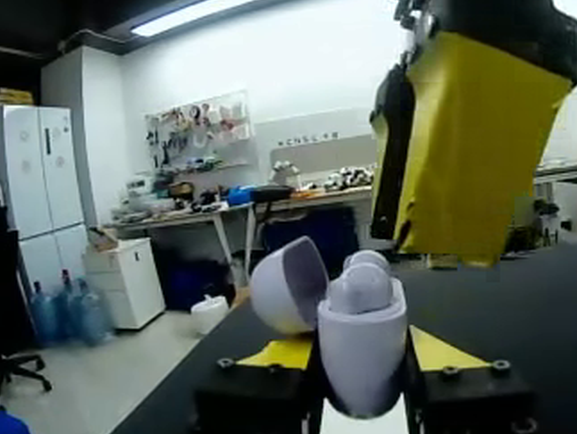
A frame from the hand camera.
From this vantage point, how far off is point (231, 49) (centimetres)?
329 centimetres
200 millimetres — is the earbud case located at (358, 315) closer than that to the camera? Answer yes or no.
Yes
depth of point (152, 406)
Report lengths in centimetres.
38 centimetres
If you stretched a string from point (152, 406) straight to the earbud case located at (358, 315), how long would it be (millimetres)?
387 millimetres
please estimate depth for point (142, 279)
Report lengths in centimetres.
271 centimetres
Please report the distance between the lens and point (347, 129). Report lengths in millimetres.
3052 millimetres
